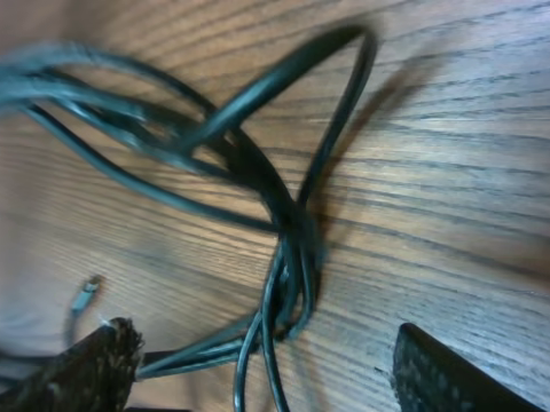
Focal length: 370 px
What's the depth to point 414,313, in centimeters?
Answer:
approx. 12.7 centimeters
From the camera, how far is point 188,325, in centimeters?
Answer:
approx. 20.2 centimeters
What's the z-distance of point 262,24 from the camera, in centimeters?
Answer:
approx. 14.3 centimeters
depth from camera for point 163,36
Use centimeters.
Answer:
approx. 17.6 centimeters
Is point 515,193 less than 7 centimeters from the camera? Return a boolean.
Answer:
false
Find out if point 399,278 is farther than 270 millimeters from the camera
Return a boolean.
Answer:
false
